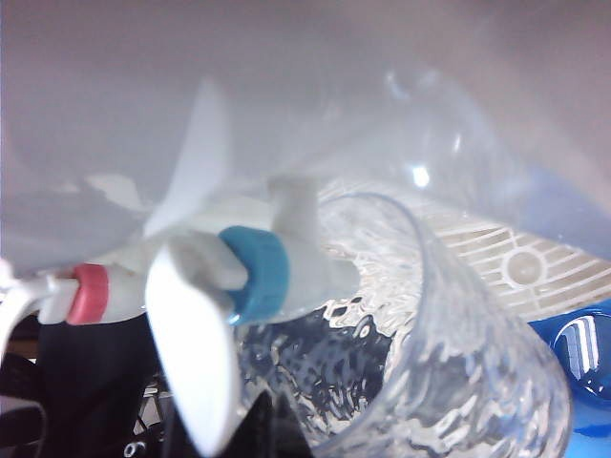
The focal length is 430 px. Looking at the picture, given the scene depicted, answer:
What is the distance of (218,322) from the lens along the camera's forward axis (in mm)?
78

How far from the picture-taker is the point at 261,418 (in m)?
0.086

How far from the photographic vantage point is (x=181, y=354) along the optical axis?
0.079m

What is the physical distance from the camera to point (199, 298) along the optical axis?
0.266 ft

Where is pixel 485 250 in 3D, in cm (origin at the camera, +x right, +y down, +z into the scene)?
(10.2, 1.3, 25.5)

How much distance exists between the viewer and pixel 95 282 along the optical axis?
0.171 m

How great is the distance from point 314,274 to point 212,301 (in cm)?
3.7

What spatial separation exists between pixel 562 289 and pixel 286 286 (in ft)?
0.602

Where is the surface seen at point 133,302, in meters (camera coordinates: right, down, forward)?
(-0.074, 0.032, 0.182)

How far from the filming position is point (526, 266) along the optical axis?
0.786 feet

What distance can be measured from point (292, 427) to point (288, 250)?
0.040 m

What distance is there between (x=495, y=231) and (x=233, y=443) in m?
0.212

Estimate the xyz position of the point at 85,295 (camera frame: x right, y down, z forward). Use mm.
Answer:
(-87, 26, 169)

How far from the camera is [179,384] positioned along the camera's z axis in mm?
78

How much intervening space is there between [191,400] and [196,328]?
0.040 ft

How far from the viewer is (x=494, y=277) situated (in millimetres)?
249

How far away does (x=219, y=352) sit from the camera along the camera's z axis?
0.076 meters
